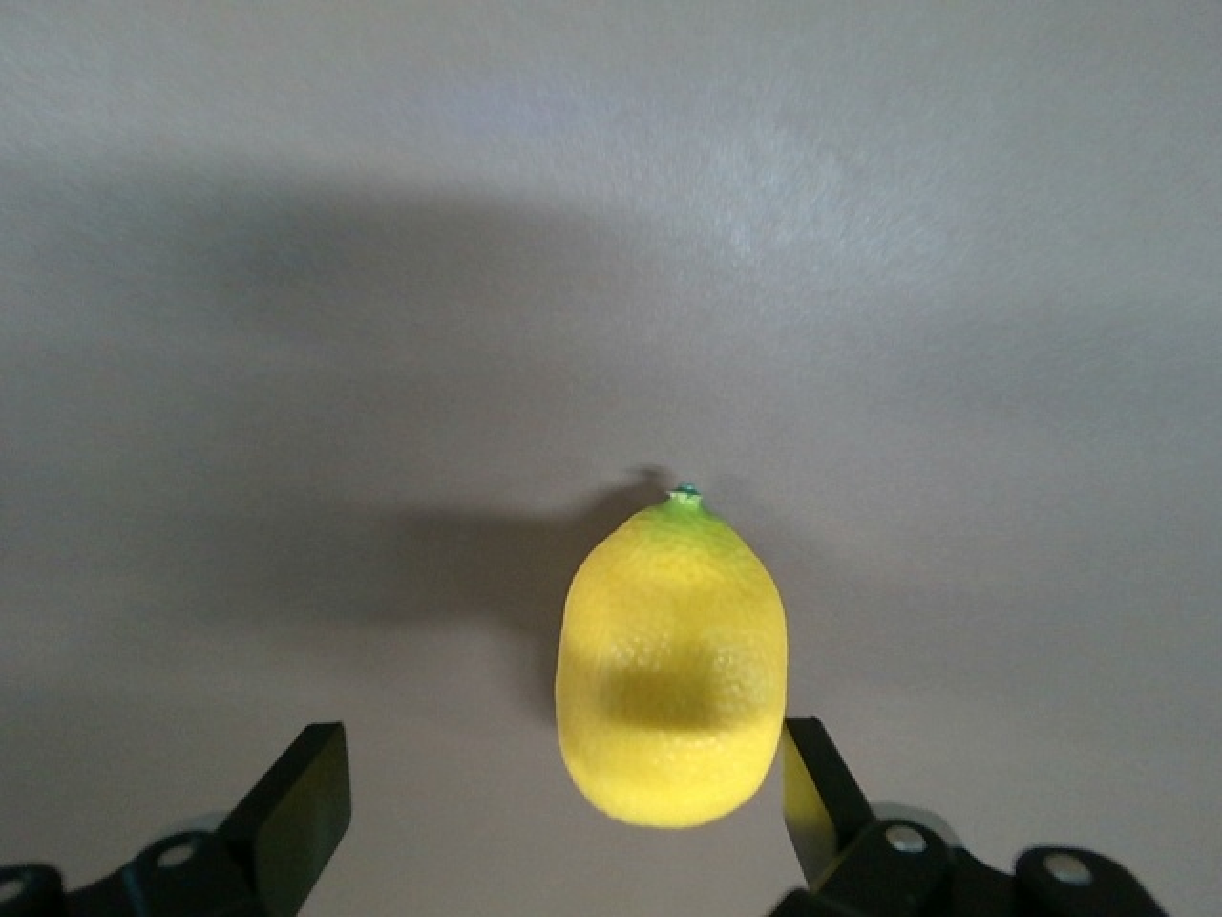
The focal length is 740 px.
Would the lemon make it through a 4 cm-wide passage?
[a] No
[b] Yes
Answer: a
Measure the lemon for me, longest side.
[a] 16.6 cm
[b] 8.5 cm
Answer: b
